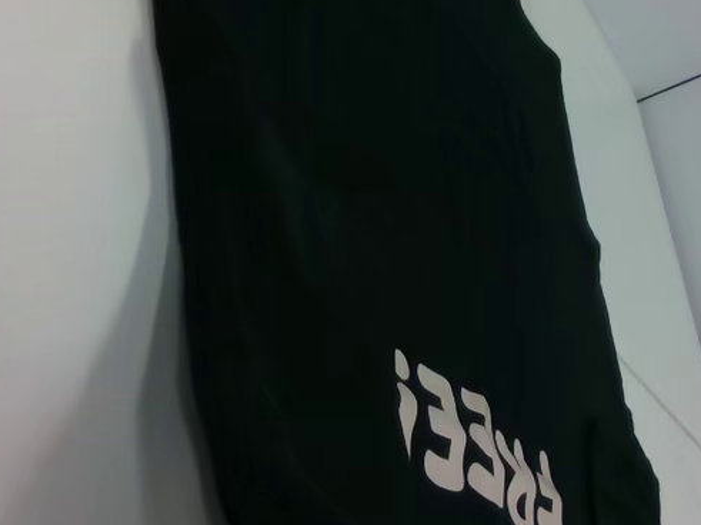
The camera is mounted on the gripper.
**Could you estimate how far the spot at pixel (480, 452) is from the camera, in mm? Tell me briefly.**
About 404 mm.

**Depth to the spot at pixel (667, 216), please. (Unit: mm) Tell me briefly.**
The camera is 1162 mm from the spot at pixel (667, 216).

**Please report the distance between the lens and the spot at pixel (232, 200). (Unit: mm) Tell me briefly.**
279 mm or so.

